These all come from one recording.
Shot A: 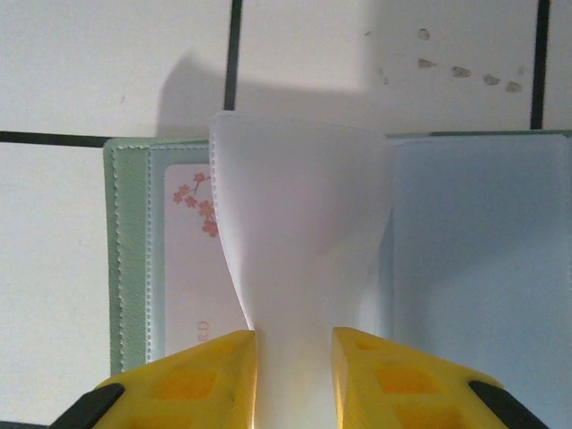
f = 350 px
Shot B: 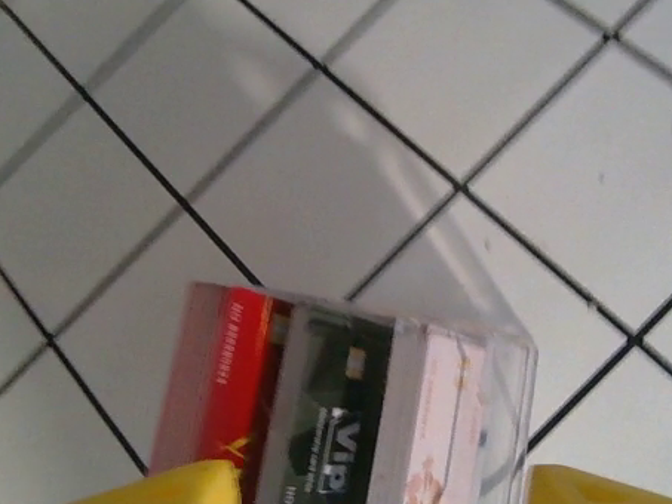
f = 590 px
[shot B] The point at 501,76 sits 27.9 centimetres from the camera.
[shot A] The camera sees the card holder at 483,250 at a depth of 10.9 centimetres.
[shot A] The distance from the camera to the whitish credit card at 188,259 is 11.1 centimetres.
